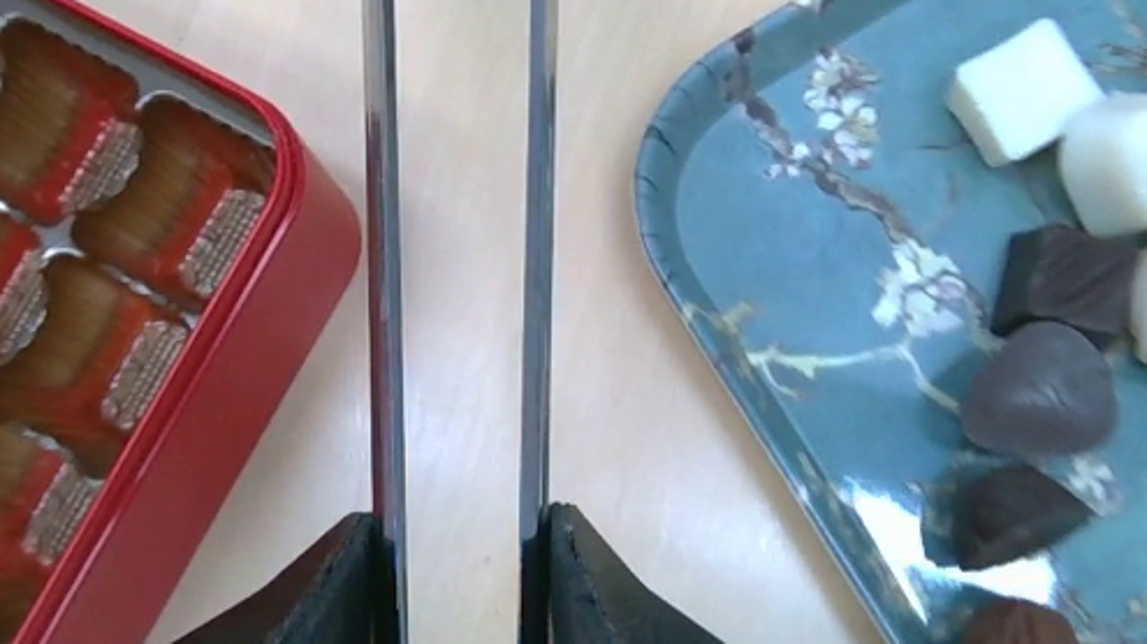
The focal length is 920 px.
The real width of the chocolate at [1043, 399] is roughly 1.2 inches.
Going straight from the red gridded box at [256, 325] to the blue flowered tray at [828, 225] covers 5.8 inches.
By my estimate, the blue flowered tray at [828, 225] is 9.3 inches from the camera.
Relative to the camera, the chocolate at [1043, 399] sits at a depth of 8.0 inches.
